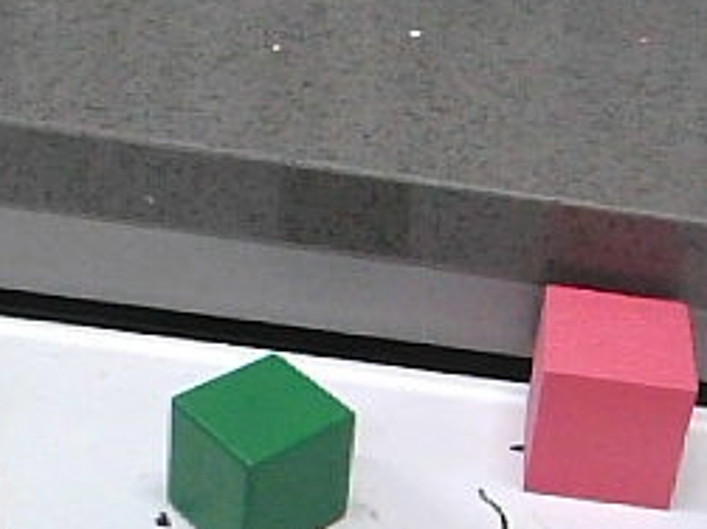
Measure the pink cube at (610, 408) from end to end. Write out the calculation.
True size ~ 8.2 cm
Endpoints: (598, 500), (626, 296)
Apparent size = sqrt((626 - 598)**2 + (500 - 296)**2) = 206 px
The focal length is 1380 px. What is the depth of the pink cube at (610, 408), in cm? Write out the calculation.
Distance from the camera = focal length * true size / apparent size = 1380 * 8.2 / 206 = 54.9 cm
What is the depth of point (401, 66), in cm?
66.0
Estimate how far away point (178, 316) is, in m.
0.612
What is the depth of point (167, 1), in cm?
69.4
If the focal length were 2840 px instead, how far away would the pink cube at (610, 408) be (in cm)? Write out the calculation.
Distance from the camera = focal length * true size / apparent size = 2840 * 8.2 / 206 = 113.0 cm
